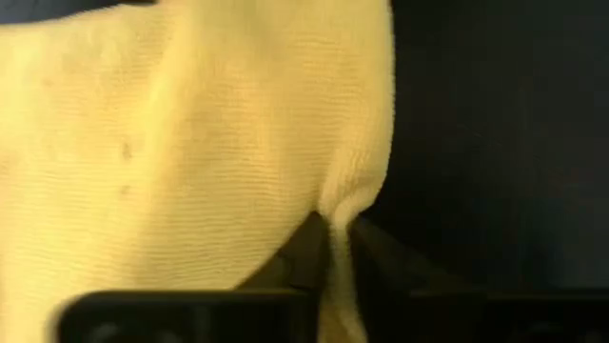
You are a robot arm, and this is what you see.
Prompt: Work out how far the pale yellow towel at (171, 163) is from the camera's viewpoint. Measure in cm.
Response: 10.8

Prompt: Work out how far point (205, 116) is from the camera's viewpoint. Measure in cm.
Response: 10.8

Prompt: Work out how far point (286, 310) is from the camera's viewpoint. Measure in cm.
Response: 3.6

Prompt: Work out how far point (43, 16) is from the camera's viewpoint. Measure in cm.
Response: 12.8

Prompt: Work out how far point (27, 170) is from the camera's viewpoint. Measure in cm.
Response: 12.0

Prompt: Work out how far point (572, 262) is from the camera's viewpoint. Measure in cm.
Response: 8.8

